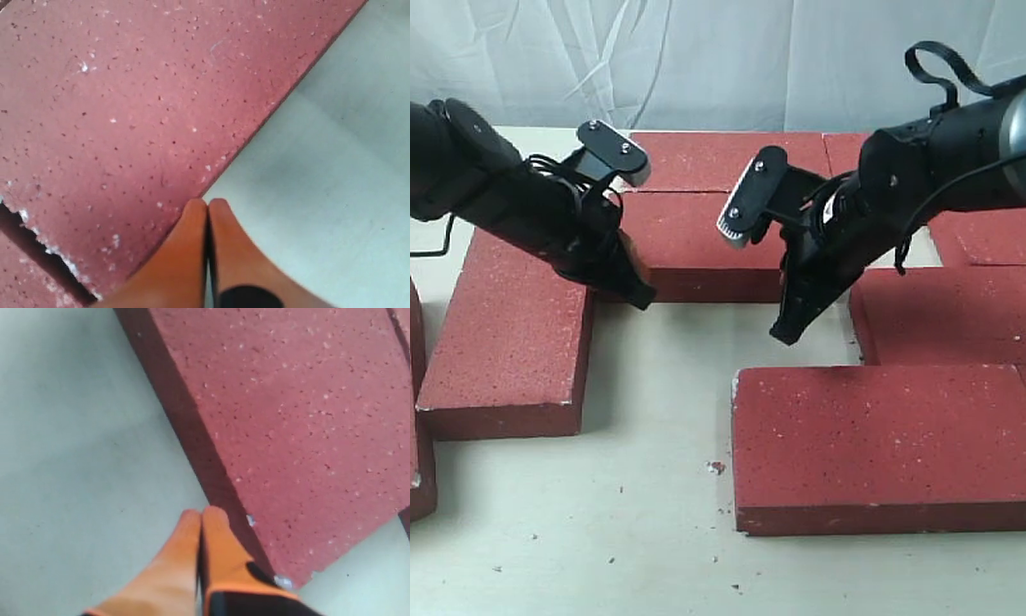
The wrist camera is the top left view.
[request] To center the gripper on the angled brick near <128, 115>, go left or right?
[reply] left
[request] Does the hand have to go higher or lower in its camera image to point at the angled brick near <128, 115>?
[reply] up
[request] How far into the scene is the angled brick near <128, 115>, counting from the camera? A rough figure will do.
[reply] 129 millimeters
